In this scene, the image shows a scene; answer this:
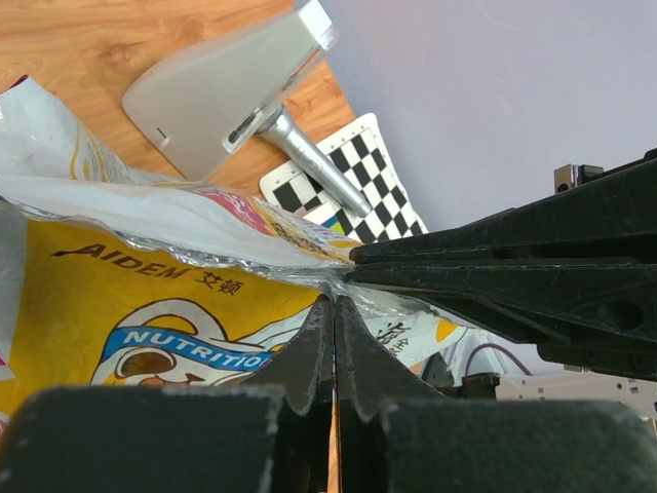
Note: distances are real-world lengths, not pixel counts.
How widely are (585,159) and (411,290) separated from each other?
0.666m

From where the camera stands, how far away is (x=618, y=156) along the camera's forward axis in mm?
652

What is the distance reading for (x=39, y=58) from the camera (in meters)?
0.373

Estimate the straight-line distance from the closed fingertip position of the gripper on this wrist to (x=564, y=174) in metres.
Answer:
0.107

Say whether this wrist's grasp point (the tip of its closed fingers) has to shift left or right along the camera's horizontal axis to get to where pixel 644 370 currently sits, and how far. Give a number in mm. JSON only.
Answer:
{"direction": "right", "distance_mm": 92}

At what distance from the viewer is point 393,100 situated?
76.6cm

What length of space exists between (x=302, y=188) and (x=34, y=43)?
0.314 metres

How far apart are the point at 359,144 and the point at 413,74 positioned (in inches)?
5.82

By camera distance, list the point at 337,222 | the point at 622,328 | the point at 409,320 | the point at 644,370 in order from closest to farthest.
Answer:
the point at 622,328 < the point at 644,370 < the point at 409,320 < the point at 337,222

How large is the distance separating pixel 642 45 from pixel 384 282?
652mm

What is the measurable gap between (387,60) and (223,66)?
0.446 meters

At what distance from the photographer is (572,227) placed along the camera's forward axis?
11.8 cm

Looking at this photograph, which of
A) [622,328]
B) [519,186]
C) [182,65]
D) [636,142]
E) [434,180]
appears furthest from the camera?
[434,180]

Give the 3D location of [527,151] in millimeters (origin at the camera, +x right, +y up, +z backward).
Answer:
(321, 154, -708)

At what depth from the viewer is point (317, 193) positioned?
0.608 metres

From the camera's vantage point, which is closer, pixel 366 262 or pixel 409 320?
pixel 366 262

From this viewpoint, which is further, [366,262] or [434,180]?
[434,180]

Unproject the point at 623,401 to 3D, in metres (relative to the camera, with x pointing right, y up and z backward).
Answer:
(0.294, -0.154, -0.429)

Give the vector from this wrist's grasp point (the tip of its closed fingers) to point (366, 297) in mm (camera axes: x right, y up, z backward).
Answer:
(12, 0, -17)

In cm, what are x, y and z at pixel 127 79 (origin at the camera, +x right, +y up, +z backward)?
(-19.4, 16.1, -43.3)

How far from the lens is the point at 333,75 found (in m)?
0.722

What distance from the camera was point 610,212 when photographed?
0.370 feet

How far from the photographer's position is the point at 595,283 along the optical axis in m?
0.112

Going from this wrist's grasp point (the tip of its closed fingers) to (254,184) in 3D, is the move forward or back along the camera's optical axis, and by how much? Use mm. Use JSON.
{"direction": "forward", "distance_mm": 376}

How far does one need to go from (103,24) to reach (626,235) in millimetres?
479

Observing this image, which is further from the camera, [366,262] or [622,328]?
[366,262]

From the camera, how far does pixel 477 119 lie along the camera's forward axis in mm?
718
